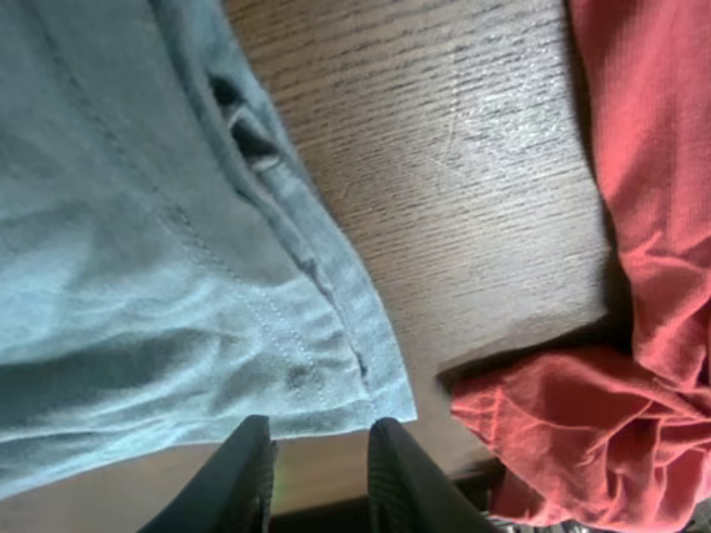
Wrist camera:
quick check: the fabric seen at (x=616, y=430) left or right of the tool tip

Looks like right.

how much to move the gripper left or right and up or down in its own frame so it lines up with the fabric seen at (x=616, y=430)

Move the gripper 113 mm right and 60 mm down.

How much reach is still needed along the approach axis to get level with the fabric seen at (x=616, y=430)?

Close to 67 mm.

